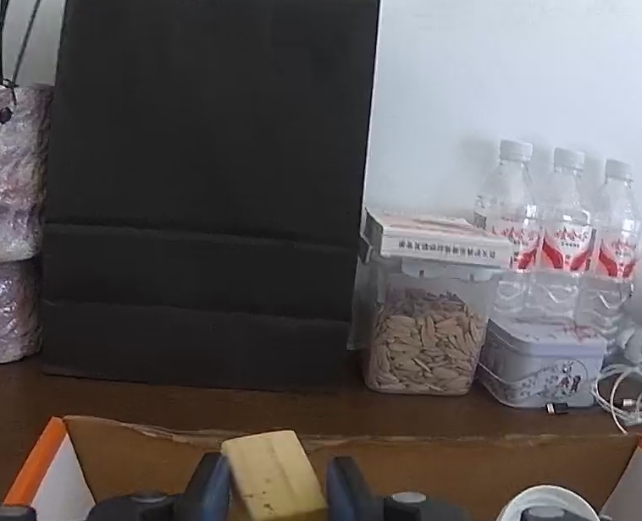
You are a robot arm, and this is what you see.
Input: Could you work out the distance between the point at (110, 88) and the point at (162, 195) in metres?
Output: 0.096 m
Input: What's farther from the viewpoint: the point at (162, 195) or the point at (437, 42)?
Output: the point at (437, 42)
Input: I'd like to know which is nearer the camera: the point at (130, 60) or the point at (428, 48).
Output: the point at (130, 60)
Input: If I drew a straight line from the point at (130, 60) to the point at (437, 42), how long would it be in metres?
Output: 0.296 m
Input: How much distance separates the camera from the point at (59, 395) in metres?
Output: 0.459 m
Input: Estimate the camera's range to the point at (622, 190). [metres]
Output: 0.611 m
